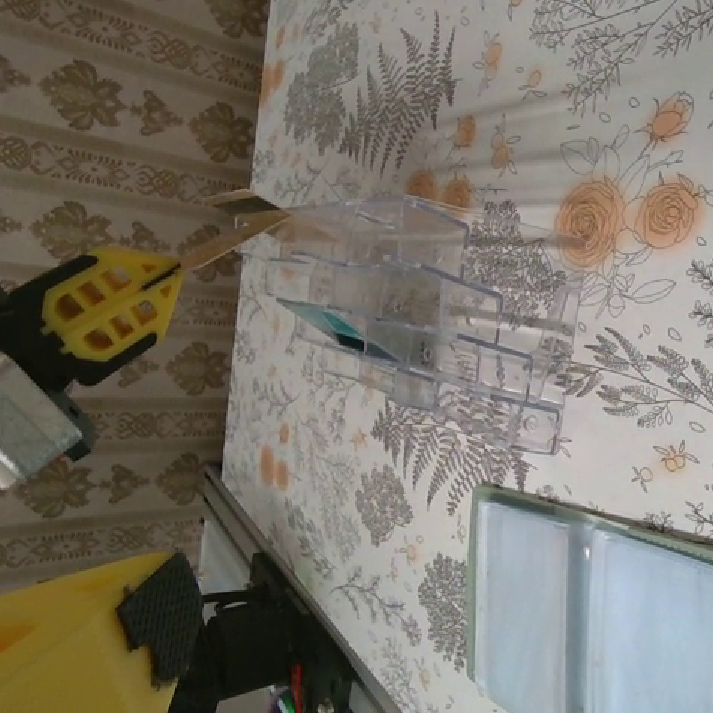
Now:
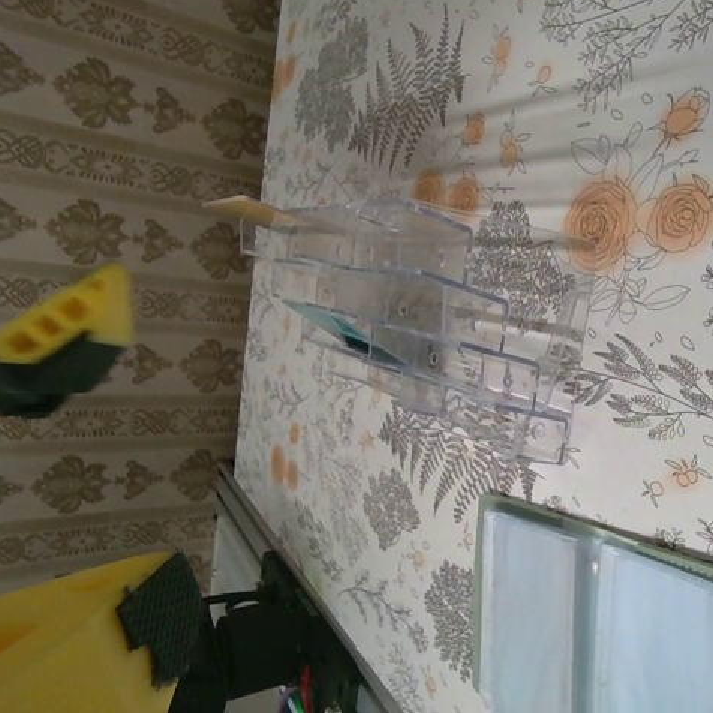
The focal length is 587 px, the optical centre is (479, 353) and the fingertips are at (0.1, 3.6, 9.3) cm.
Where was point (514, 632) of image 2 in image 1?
[508, 619]
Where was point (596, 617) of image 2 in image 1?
[589, 601]
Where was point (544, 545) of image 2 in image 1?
[537, 534]
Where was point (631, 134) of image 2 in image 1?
[618, 136]
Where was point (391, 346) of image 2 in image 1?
[385, 343]
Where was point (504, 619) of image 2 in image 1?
[498, 607]
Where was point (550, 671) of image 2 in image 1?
[544, 655]
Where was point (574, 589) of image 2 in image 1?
[567, 574]
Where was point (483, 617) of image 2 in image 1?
[477, 607]
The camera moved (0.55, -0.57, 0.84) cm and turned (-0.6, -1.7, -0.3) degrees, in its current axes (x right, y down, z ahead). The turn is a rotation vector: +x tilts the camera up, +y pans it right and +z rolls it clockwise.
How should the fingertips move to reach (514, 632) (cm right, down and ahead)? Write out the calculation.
Match in image 1: (508, 619)
Lens distortion: small
Without the rotation = (508, 619) rotated by (0.6, 1.7, 0.3) degrees = (524, 612)
Parallax in y = 612 - 632 = -20 px
Pixels from centre = 612 - 353 = 259 px
Depth = (focal length * move down - pixels from centre * move ahead) / parallax = (587 * (-0.57) - 259 * 0.84) / (-20) = (-334.59 - 217.56) / (-20) = -552.15 / (-20) = 27.6 cm
Right of the camera ~ 1.7 cm
Down from the camera ~ 13.3 cm
Offset = (right, down, depth) - fingertips = (1.7, 13.3, 27.6) - (0.1, 3.6, 9.3) = (1.6, 9.7, 18.3) cm
Between the fingers? no
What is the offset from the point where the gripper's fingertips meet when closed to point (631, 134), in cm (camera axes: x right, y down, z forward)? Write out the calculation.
Match in image 1: (618, 136)
Lens distortion: small
Without the rotation = (618, 136) rotated by (0.6, 1.7, 0.3) degrees = (638, 128)
Parallax in x = 638 - 631 = 7 px, too small to triangulate
Depth by eye ~ 24.3 cm
Right of the camera = (x - centre x) * depth / focal length = (631 - 479) * 24.3 / 587 = 6.3 cm
Down from the camera = (y - centre y) * depth / focal length = (134 - 353) * 24.3 / 587 = -9.1 cm
Offset = (right, down, depth) - fingertips = (6.3, -9.1, 24.3) - (0.1, 3.6, 9.3) = (6.2, -12.7, 15.0) cm
Between the fingers? no
